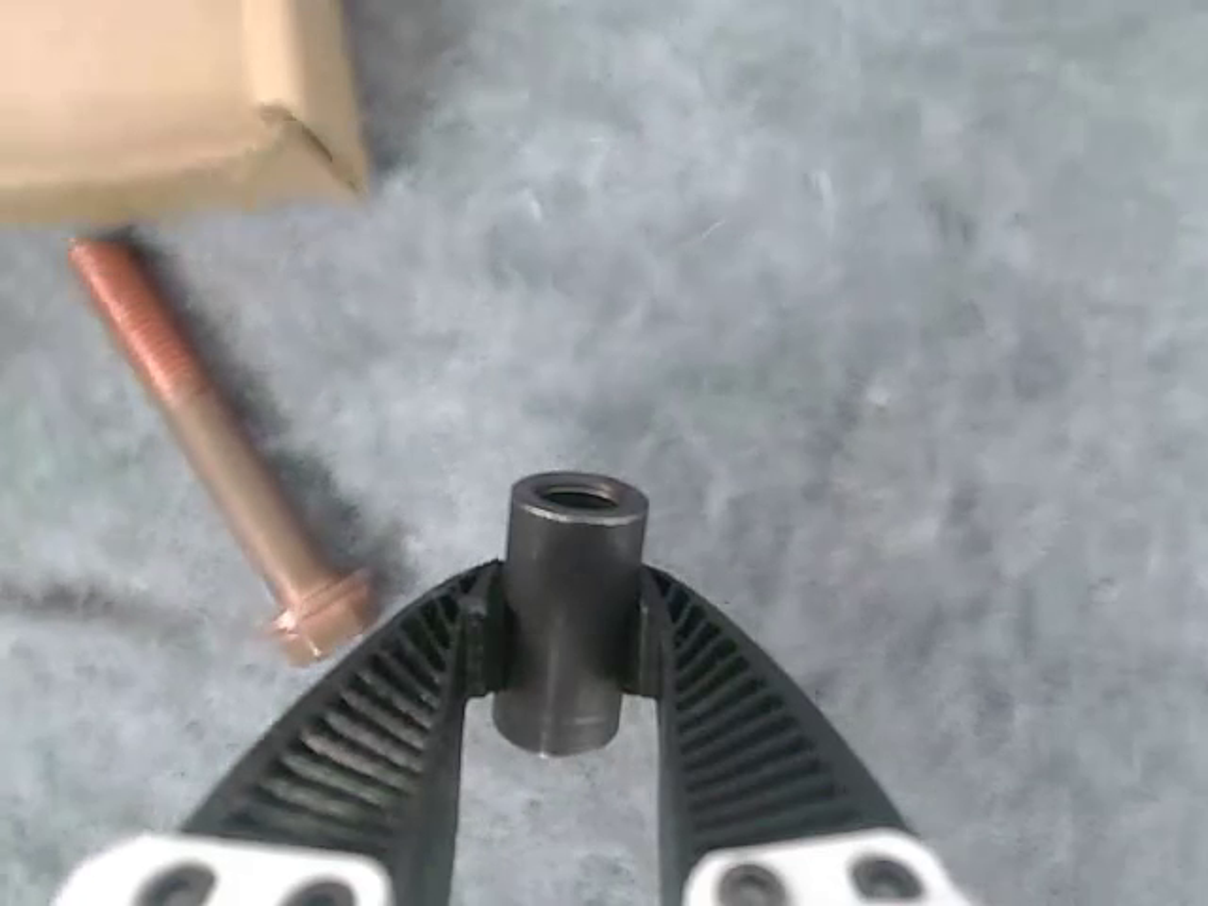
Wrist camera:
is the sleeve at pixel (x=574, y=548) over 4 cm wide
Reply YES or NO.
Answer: NO
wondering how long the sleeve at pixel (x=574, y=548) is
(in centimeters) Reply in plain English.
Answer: My estimate is 4.1 cm.
